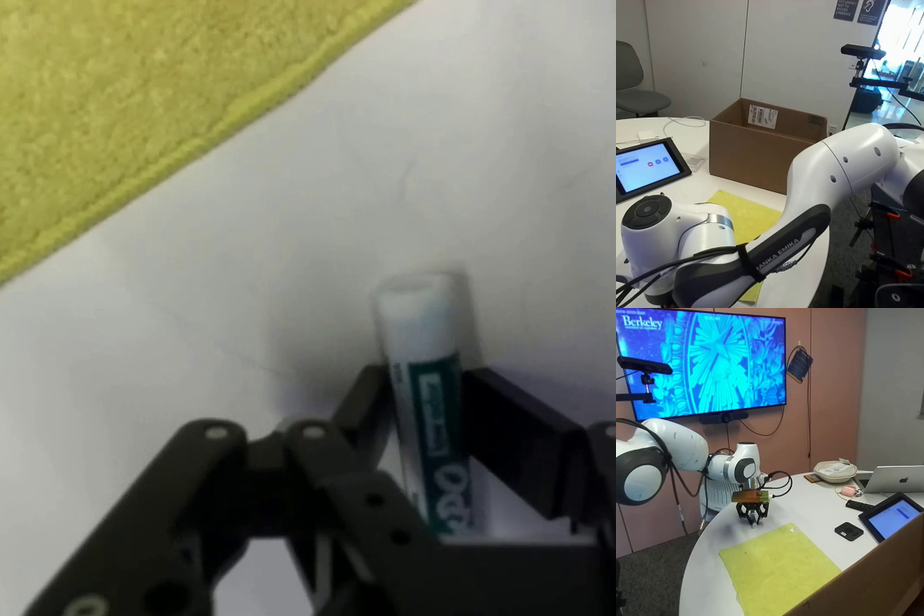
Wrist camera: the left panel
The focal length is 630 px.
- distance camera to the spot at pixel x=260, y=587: 0.103 m.
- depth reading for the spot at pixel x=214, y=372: 0.171 m.
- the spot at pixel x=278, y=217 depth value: 0.157 m.
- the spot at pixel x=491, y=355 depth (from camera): 0.167 m.
